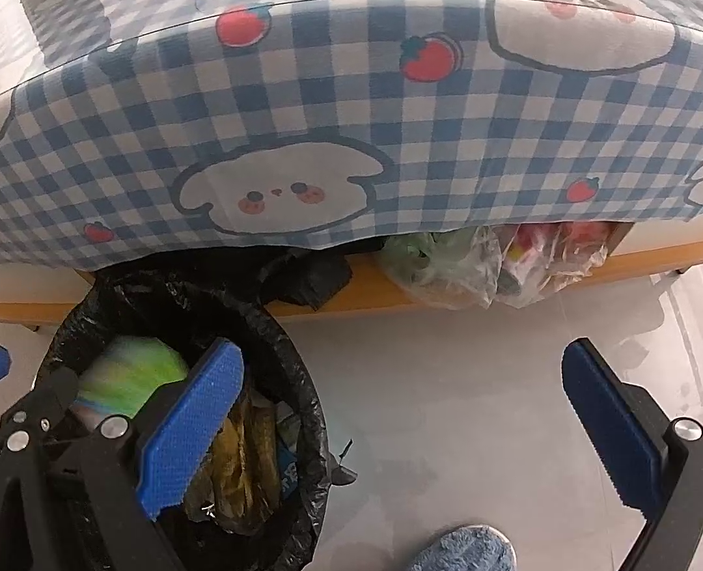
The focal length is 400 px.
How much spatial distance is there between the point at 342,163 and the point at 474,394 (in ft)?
1.340

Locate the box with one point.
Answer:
(136, 373)

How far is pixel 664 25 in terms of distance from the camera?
116 millimetres

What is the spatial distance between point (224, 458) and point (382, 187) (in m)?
0.317

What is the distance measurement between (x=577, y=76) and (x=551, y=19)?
3.5cm

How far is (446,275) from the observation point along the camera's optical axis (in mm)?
338

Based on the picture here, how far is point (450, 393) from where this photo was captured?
1.677ft

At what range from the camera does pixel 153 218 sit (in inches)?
9.18

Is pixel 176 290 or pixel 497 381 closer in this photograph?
pixel 176 290

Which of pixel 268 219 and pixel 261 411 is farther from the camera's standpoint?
pixel 261 411

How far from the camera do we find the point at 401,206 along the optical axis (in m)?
0.234

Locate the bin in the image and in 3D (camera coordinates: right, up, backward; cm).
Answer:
(305, 396), at (-3.2, -7.5, -26.5)

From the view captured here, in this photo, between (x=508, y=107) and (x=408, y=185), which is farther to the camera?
(x=408, y=185)

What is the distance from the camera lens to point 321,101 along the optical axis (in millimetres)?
163

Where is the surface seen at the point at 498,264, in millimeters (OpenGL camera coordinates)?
(121, 16, -318)

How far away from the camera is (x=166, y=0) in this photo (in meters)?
0.151

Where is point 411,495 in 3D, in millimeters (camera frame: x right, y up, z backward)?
(66, -267, -455)

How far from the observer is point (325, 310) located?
1.321 feet

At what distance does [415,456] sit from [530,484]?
157 millimetres
